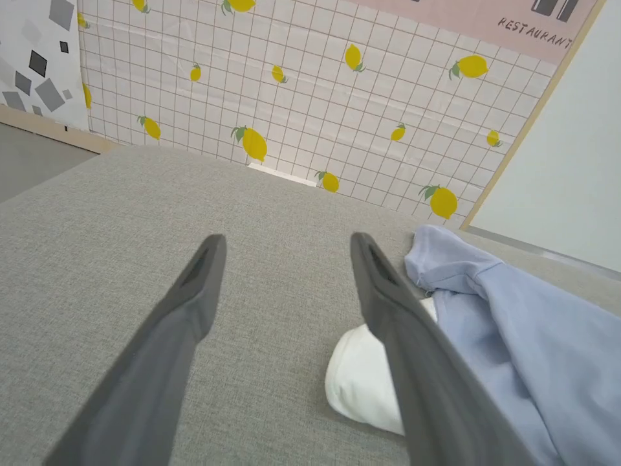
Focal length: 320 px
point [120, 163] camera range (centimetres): 38.9
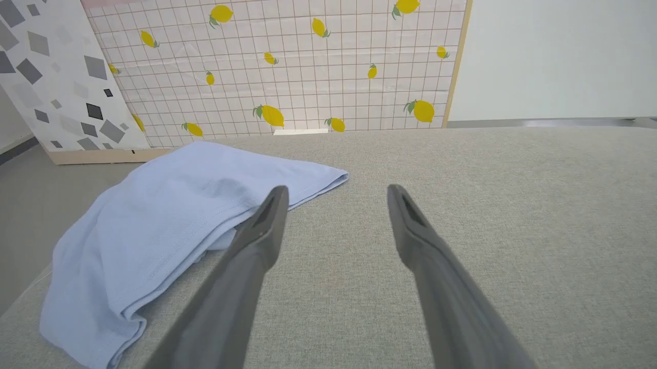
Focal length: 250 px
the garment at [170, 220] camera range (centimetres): 24.0
